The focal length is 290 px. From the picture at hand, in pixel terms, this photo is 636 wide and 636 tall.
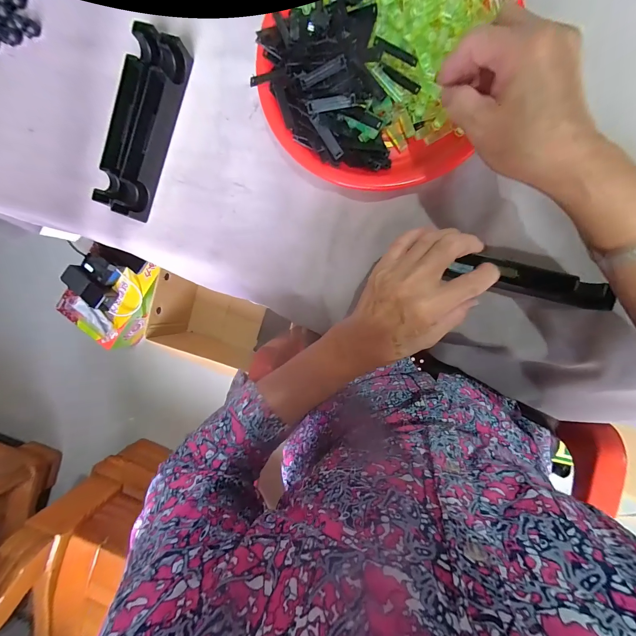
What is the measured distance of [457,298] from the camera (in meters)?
0.220

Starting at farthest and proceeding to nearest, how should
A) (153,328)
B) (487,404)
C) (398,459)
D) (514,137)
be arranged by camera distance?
(153,328), (487,404), (398,459), (514,137)

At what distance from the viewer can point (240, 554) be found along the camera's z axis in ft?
0.604

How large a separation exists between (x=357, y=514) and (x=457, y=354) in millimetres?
258

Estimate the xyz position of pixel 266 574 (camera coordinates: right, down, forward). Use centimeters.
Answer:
(-3.1, 15.6, 17.5)

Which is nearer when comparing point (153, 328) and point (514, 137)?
point (514, 137)

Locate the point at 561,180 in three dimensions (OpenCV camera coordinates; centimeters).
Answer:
(16.2, -9.2, 19.1)

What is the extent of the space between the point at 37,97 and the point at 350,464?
577 mm

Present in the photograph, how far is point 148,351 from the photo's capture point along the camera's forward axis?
107.7 centimetres

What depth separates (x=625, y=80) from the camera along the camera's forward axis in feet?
0.950

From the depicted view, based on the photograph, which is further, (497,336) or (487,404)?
(487,404)

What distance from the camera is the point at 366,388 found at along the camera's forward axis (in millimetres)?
391

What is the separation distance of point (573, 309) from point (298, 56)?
381 mm

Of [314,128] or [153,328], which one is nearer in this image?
[314,128]

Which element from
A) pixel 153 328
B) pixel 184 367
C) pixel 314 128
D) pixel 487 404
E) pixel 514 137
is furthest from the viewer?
pixel 184 367

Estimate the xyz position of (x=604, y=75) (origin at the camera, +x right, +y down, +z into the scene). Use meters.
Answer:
(0.295, -0.250, 0.296)

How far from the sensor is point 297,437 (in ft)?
1.338

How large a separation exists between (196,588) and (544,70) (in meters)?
0.386

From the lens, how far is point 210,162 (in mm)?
340

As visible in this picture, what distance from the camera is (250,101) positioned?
0.329 metres

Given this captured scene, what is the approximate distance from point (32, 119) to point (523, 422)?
748 mm

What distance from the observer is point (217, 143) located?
13.23 inches

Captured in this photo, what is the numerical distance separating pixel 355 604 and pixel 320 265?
27.1cm
